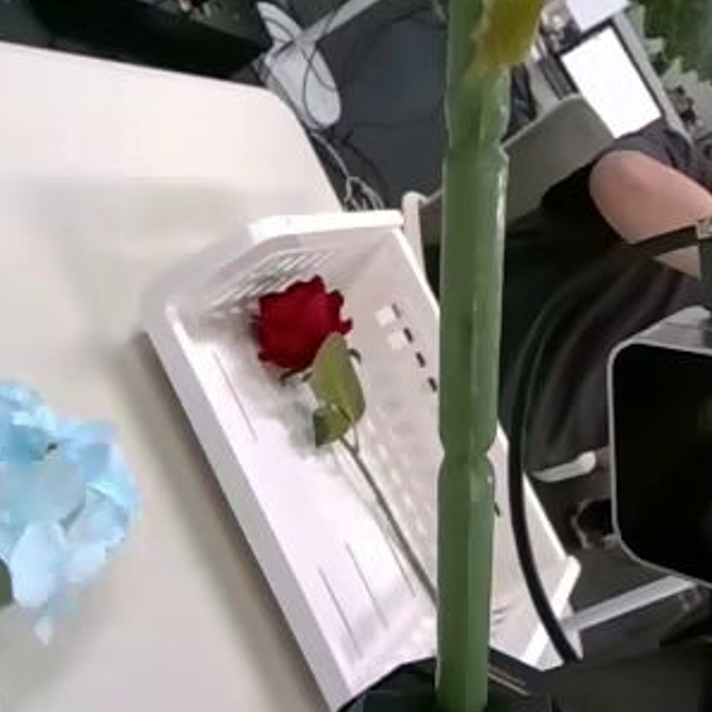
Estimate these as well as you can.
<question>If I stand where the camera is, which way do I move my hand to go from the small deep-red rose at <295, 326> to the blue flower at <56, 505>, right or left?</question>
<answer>Left</answer>
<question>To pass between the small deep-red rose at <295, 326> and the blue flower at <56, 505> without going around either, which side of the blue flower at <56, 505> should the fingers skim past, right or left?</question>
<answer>Right</answer>
